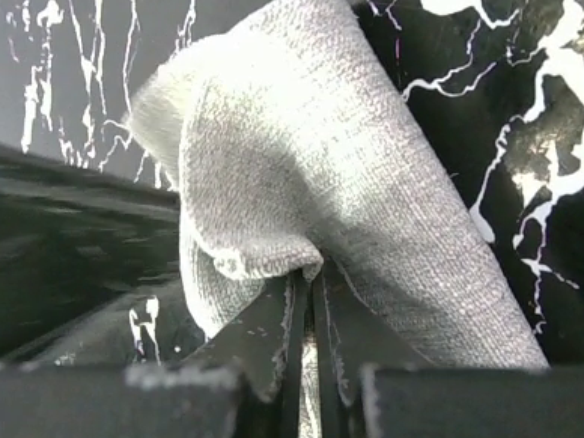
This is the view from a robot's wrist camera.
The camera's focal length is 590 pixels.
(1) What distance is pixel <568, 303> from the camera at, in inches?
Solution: 5 in
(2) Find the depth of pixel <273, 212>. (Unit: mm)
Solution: 126 mm
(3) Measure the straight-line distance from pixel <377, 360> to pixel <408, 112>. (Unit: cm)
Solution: 6 cm
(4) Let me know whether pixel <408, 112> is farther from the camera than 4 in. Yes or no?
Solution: Yes
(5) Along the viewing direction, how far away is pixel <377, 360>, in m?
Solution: 0.08 m
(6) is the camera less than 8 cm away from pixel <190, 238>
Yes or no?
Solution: No
